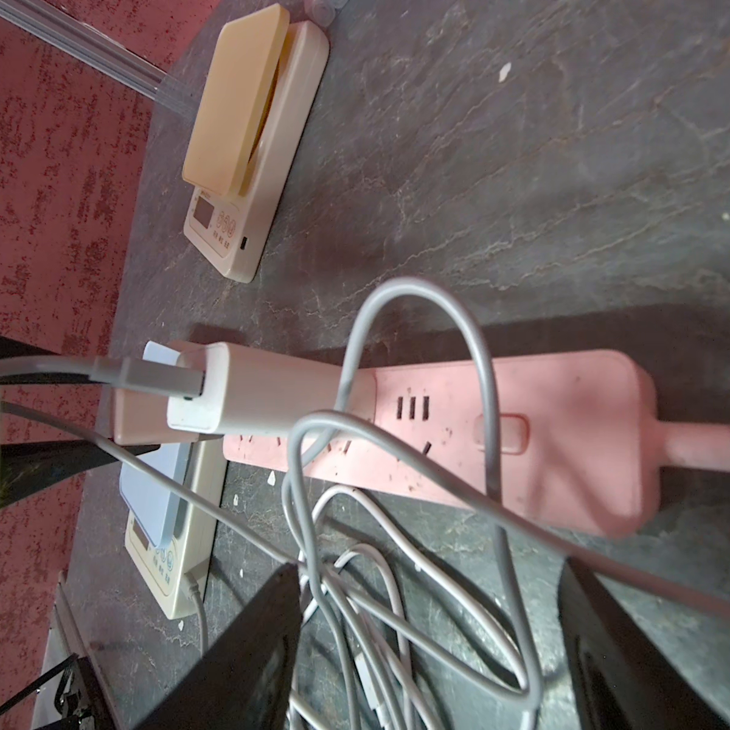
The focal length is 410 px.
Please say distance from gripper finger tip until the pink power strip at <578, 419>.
Close to 2.2 in.
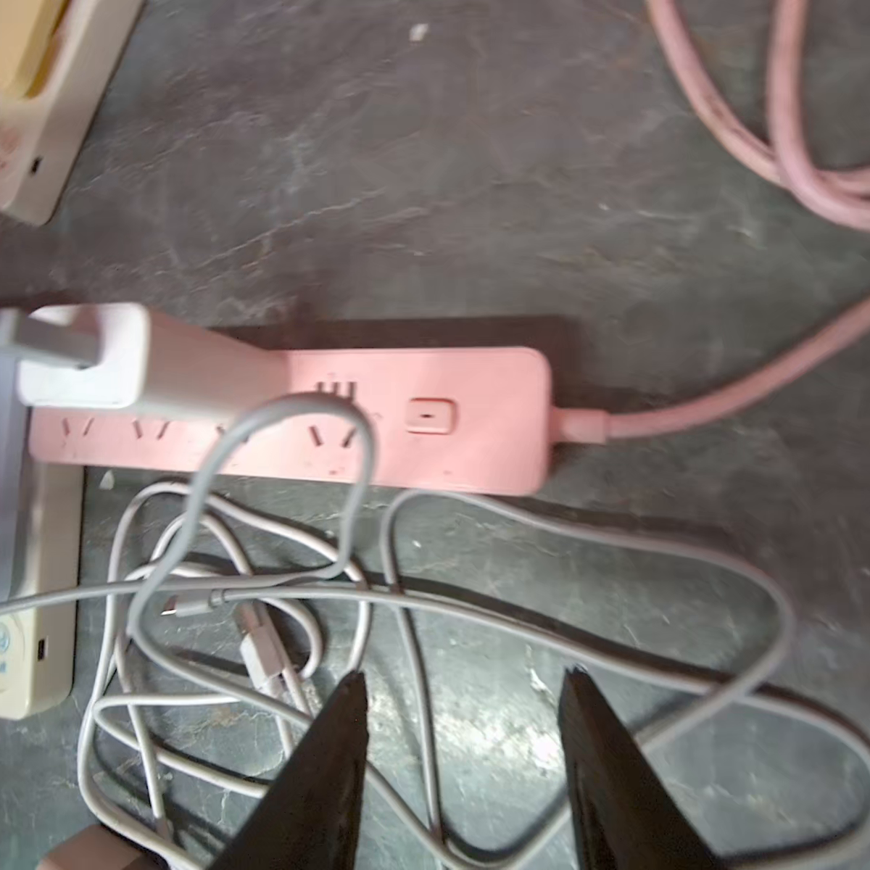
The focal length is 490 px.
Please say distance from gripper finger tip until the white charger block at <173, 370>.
Close to 4.2 in.
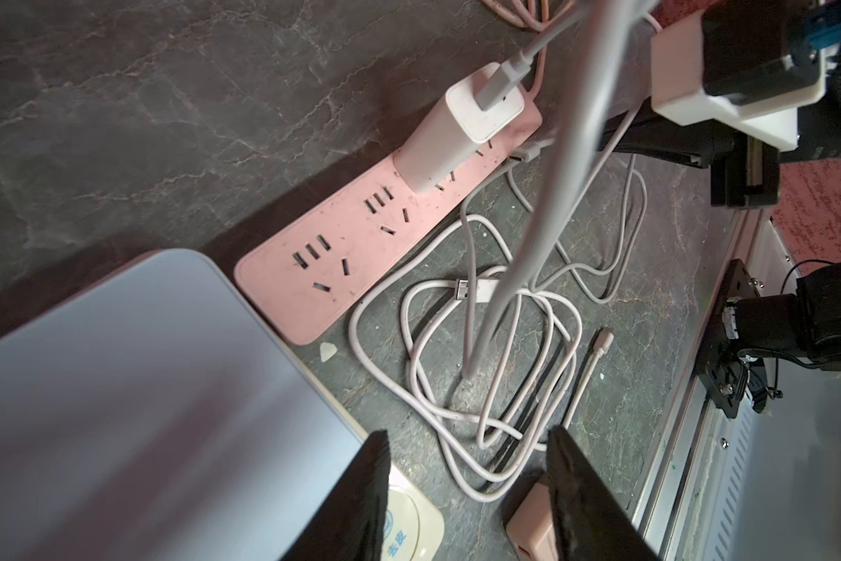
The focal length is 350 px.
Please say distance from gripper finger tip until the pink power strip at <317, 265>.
Close to 4.1 in.
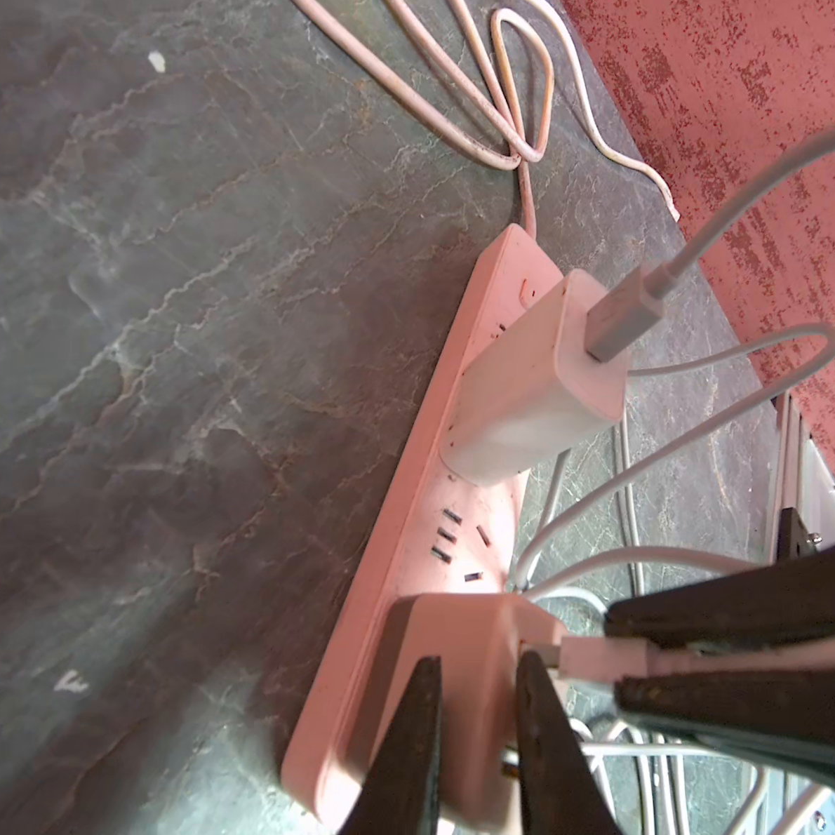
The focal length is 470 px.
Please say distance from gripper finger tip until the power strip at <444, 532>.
Close to 2.4 in.
